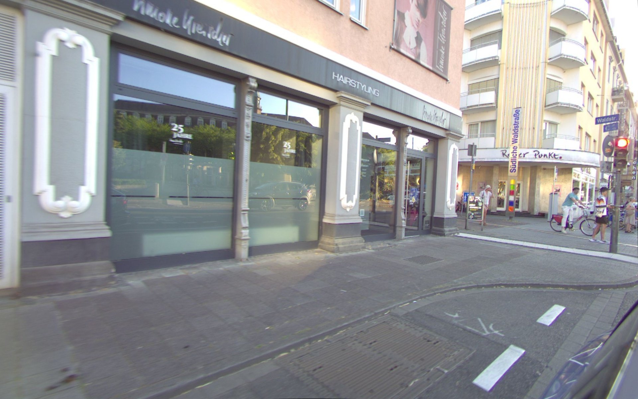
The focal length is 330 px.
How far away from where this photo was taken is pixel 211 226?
17.8 ft

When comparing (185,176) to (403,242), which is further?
(403,242)

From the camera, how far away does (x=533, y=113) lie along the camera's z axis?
23.0 meters

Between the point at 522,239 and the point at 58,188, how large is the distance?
1139 cm

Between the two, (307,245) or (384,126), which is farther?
(384,126)

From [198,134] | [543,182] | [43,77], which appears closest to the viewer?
[43,77]

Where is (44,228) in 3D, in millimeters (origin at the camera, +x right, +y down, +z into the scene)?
(-3004, 347, 3665)

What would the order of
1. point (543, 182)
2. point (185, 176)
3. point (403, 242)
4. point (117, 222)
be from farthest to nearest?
1. point (543, 182)
2. point (403, 242)
3. point (185, 176)
4. point (117, 222)

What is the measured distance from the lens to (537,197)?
23.1 metres

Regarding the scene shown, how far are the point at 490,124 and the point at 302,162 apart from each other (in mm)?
22357

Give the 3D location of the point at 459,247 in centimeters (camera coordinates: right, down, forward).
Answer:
(353, 123, 807)

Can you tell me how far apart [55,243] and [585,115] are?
105 feet

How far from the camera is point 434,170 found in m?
10.7

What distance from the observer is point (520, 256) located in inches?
291

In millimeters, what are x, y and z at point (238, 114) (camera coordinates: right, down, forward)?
(-1298, -1325, 5631)

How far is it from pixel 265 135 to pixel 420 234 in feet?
17.5

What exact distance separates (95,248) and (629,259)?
11194mm

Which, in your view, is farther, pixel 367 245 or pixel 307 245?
pixel 367 245

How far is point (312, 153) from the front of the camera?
7.41 metres

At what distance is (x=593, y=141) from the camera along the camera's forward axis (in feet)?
92.6

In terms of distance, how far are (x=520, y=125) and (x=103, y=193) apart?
67.8ft

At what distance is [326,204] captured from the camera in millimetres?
7146

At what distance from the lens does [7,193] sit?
3.68m
